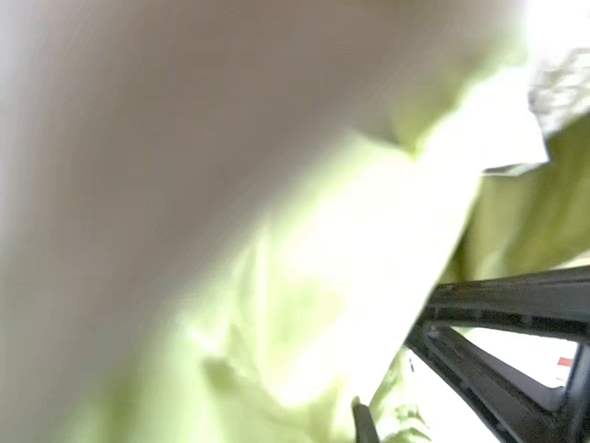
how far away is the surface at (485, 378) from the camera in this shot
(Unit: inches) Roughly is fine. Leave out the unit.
4

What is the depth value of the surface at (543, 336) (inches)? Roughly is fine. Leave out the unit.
3

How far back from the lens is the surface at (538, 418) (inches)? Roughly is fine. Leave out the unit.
4

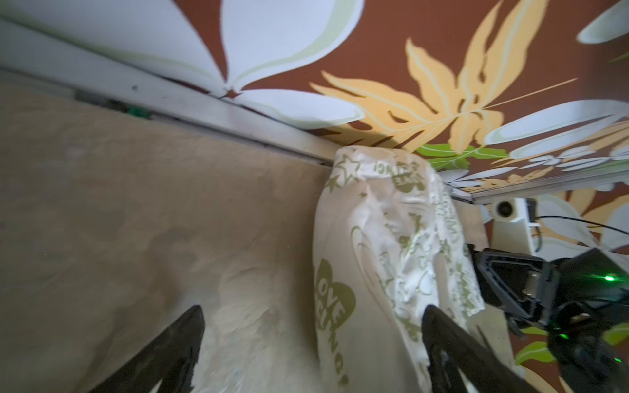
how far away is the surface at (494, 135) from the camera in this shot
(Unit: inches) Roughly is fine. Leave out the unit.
11

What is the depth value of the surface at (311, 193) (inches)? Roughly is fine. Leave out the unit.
7

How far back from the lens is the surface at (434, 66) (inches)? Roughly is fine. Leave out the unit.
6

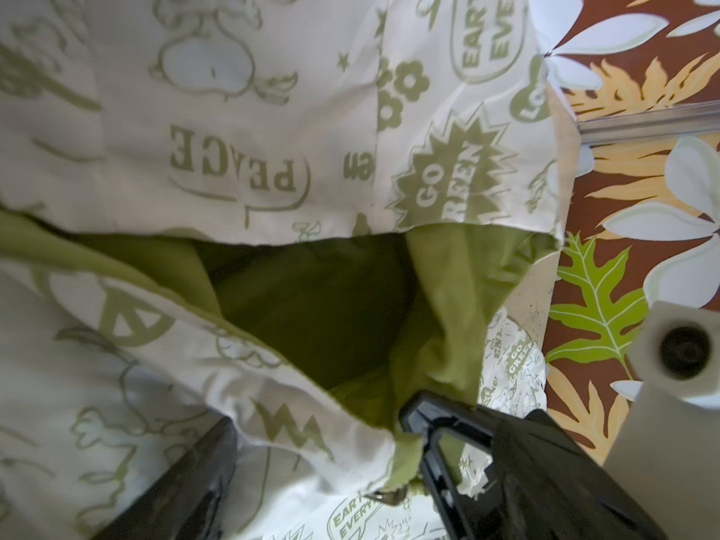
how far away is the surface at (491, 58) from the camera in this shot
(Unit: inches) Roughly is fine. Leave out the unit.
6

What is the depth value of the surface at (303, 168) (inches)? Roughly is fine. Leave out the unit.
5

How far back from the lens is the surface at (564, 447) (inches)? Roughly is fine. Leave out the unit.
5

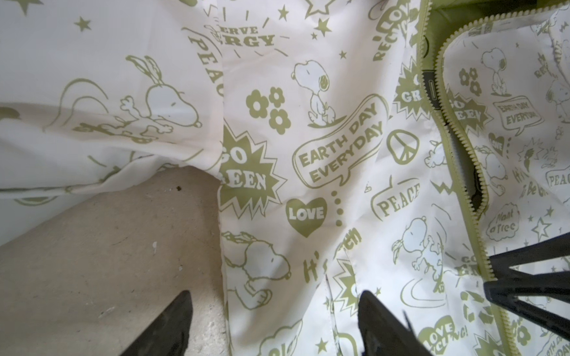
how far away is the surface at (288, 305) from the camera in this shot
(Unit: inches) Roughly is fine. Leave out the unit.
5

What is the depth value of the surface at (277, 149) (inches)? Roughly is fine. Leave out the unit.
6

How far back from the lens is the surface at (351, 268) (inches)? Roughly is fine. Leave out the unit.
6

